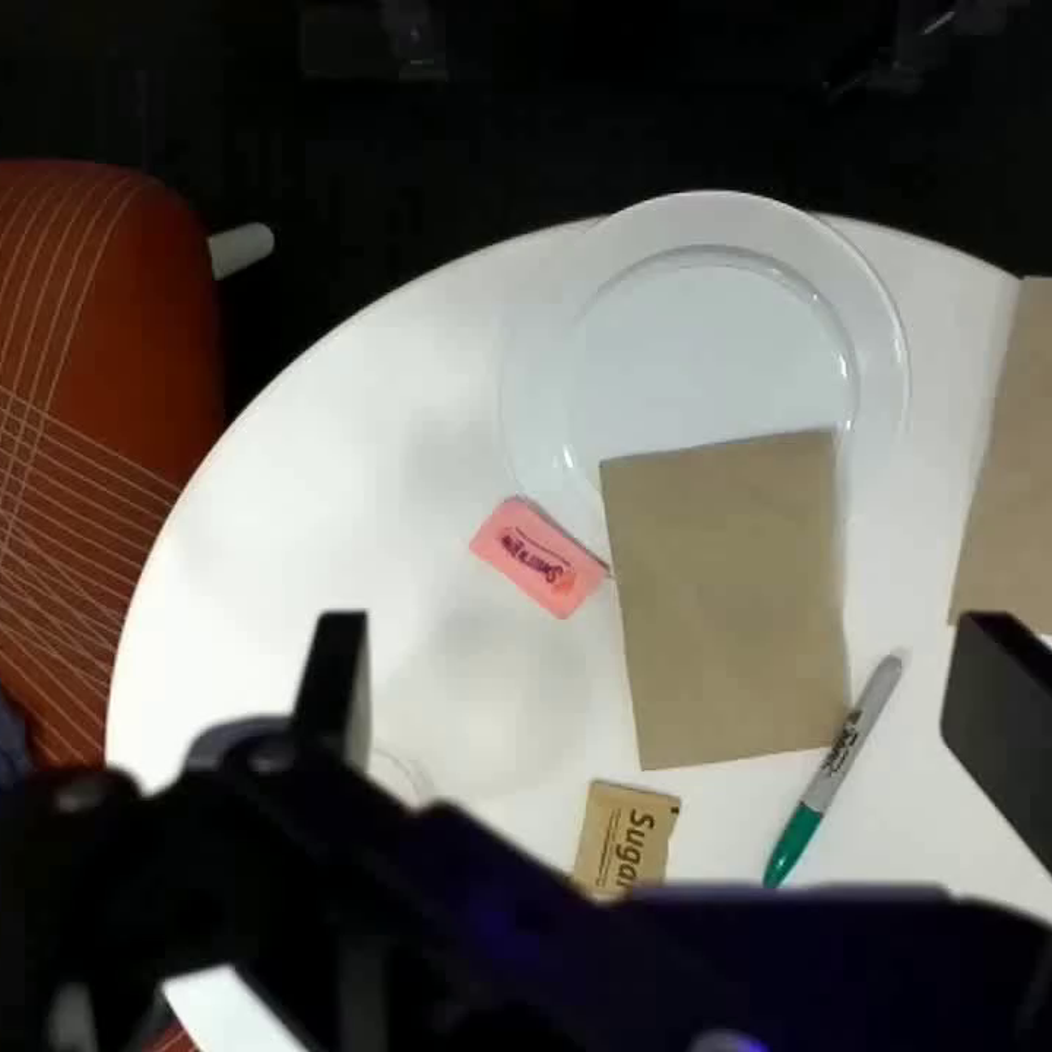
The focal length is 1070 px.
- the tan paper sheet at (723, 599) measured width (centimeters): 10.4
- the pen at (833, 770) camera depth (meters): 0.531
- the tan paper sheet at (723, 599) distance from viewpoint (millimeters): 516
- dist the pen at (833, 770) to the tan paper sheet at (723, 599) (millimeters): 105
